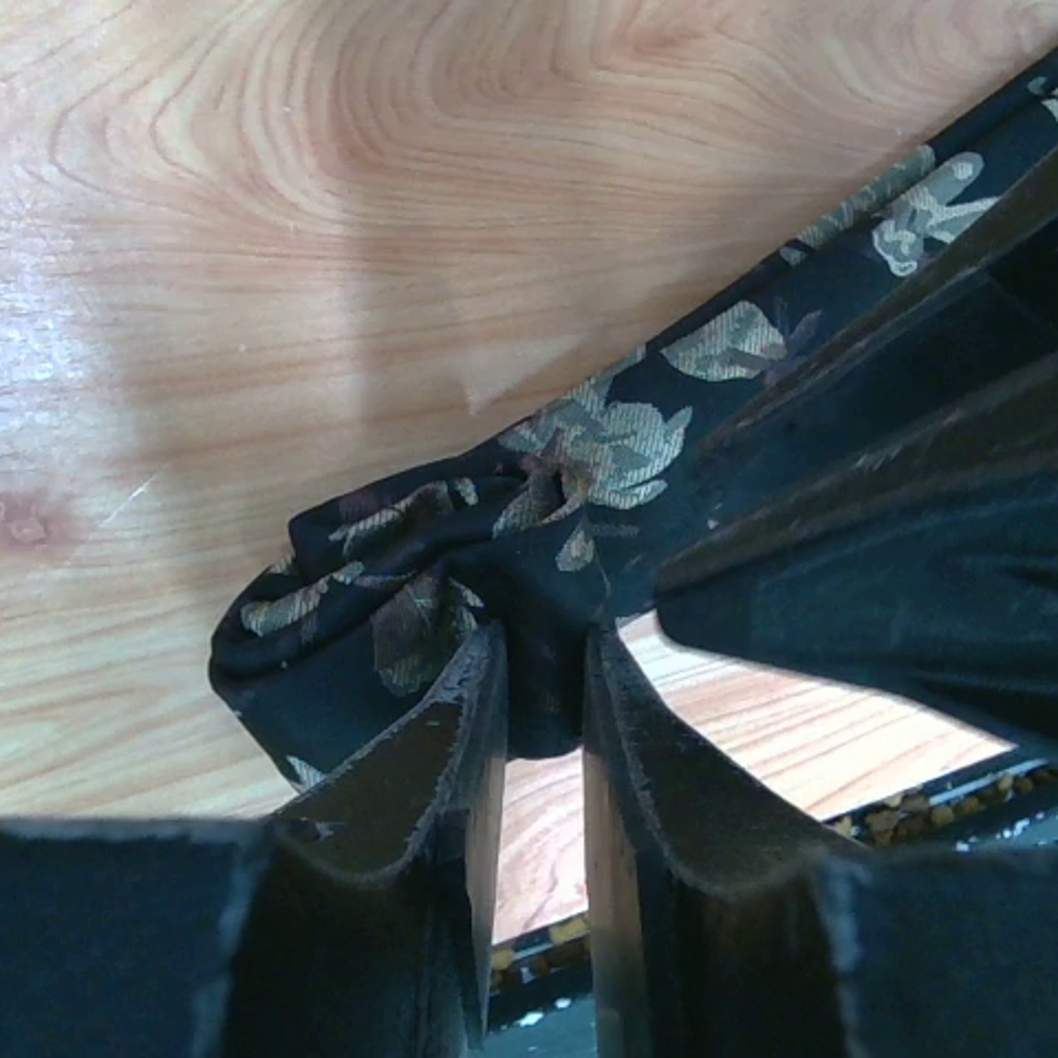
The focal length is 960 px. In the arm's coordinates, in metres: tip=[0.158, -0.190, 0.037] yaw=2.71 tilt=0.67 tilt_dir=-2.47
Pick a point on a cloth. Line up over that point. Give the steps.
Cloth: pixel (514, 534)
Going straight down, the gripper lands at: (489, 582)
Error right in the picture ≈ -0.006 m, ignoring height (the point only appears right of the landing spot because of the viewpoint)
Error up in the picture ≈ 0.021 m
Picture right, in the arm's axes = (cos(yaw), sin(yaw)) = (cos(2.71), sin(2.71)) = (-0.908, 0.418)
Picture up, in the arm's axes = (-sin(yaw), cos(yaw)) = (-0.418, -0.908)
Move = error right × picture right + error up × picture up = -0.006 × (-0.908, 0.418) + 0.021 × (-0.418, -0.908) = (-0.003, -0.022) m
New position = tip + move = (0.158, -0.190) + (-0.003, -0.022) = (0.155, -0.212) m
Distance to move = √((-0.003)² + (-0.022)²) = 0.022 m
Already lined up (within 0.02 m)? 0.022 ≥ 0.02, so no
